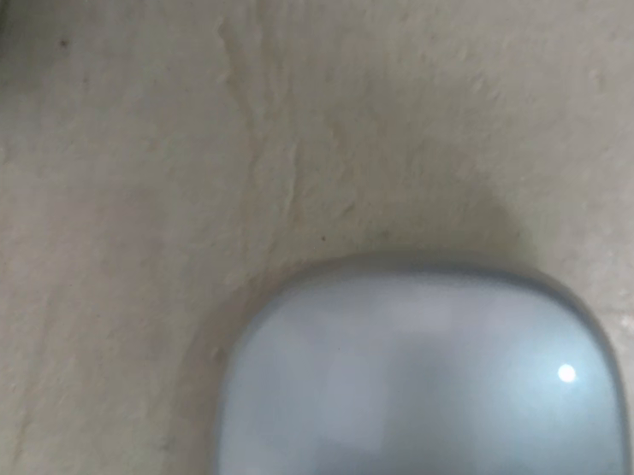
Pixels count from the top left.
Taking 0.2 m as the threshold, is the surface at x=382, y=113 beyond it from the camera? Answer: no
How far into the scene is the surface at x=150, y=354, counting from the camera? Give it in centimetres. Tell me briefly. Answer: Looking through the camera, the surface at x=150, y=354 is about 10.0 cm away.
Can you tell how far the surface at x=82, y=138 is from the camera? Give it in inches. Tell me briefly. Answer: From where the picture was taken, the surface at x=82, y=138 is about 3.6 in away.
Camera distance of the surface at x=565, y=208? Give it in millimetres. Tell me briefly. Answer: The surface at x=565, y=208 sits 81 mm from the camera.
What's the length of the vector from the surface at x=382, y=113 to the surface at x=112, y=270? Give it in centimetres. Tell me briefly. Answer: The estimated distance from the surface at x=112, y=270 to the surface at x=382, y=113 is 4.8 cm.
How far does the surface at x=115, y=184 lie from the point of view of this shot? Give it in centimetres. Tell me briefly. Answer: The surface at x=115, y=184 lies at roughly 9.2 cm from the camera.
